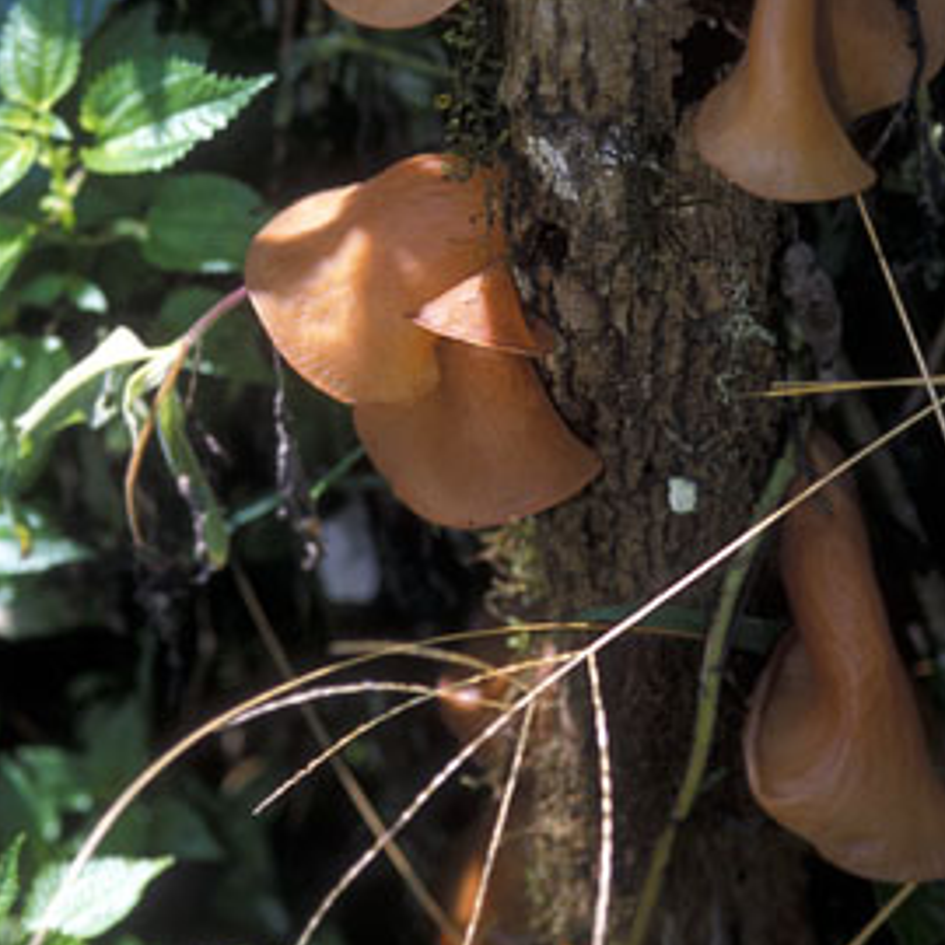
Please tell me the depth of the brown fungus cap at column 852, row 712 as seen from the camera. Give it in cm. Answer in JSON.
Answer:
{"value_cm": 56.8}
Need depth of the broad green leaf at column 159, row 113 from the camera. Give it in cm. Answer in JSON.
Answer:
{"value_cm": 63.4}
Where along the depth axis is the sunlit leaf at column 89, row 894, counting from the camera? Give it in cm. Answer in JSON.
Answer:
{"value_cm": 62.2}
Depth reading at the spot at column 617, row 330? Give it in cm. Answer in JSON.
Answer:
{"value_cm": 56.1}
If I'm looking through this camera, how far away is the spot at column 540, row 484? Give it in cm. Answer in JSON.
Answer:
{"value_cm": 55.7}
